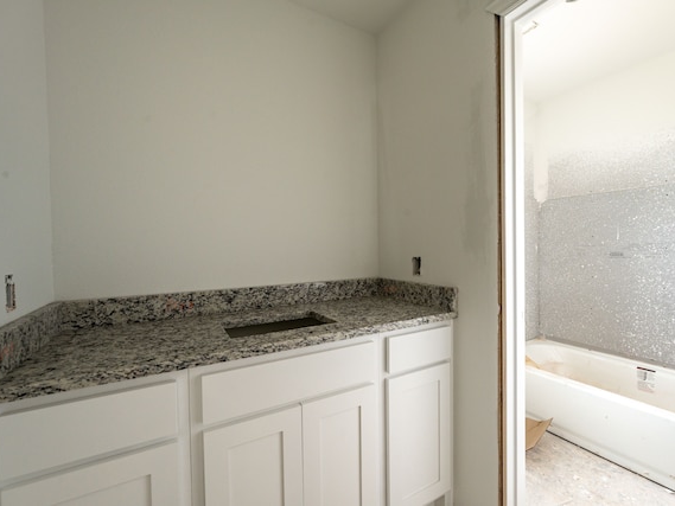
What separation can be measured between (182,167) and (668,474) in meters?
2.63

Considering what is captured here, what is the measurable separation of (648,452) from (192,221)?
7.96 feet

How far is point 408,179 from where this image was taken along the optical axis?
1531 mm

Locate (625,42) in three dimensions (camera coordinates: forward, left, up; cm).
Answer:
(178, -175, 128)

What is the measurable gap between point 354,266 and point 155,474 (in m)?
1.18

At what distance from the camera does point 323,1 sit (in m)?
1.49

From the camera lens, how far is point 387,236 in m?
1.70

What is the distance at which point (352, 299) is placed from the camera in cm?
163

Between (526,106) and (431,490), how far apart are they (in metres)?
2.95

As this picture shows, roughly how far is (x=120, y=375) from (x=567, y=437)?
2.33m

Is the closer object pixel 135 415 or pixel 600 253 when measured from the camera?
pixel 135 415

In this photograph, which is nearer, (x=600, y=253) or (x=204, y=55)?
(x=204, y=55)

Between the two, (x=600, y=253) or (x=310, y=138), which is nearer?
(x=310, y=138)

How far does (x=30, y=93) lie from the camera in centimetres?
95

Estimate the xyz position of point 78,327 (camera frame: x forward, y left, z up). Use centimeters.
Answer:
(110, 92, -27)

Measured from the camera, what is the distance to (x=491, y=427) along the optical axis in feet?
3.83

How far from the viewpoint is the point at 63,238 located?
110cm

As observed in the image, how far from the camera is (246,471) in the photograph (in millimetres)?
876

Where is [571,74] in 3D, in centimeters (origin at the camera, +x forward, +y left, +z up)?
(217, -172, 132)

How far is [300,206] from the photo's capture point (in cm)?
154

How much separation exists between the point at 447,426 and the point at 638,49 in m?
2.55

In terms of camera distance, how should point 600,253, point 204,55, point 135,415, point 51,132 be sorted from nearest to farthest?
point 135,415 < point 51,132 < point 204,55 < point 600,253

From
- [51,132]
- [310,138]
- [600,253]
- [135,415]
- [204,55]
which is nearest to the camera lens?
[135,415]
